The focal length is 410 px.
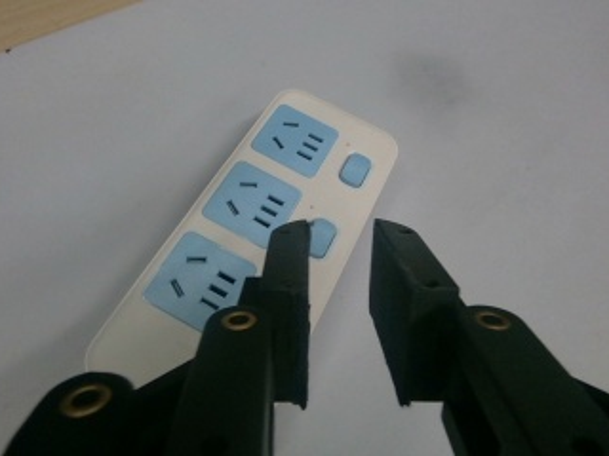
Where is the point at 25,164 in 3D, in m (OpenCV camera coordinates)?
(-0.141, -0.032, 0.207)

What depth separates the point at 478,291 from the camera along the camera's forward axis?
21.9 centimetres

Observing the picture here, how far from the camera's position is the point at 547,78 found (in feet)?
0.99

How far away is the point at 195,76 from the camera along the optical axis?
24.8cm

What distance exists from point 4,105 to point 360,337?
0.22 metres

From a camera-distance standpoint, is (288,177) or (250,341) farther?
(288,177)

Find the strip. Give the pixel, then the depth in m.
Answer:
(252, 236), 0.177 m

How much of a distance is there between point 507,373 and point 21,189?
0.22 meters

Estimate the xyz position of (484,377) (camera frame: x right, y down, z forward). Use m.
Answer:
(0.026, 0.022, 0.060)

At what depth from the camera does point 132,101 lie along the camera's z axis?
23.3 cm

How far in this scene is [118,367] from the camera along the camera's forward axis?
0.15 meters

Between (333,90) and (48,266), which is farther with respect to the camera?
(333,90)

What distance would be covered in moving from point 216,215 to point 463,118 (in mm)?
182

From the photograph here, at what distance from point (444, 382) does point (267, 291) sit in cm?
3.8

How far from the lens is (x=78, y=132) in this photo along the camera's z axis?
0.22m

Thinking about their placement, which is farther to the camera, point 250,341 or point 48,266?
point 48,266

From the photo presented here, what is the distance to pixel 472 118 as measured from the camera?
0.890 feet

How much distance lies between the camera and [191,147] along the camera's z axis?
0.23 meters
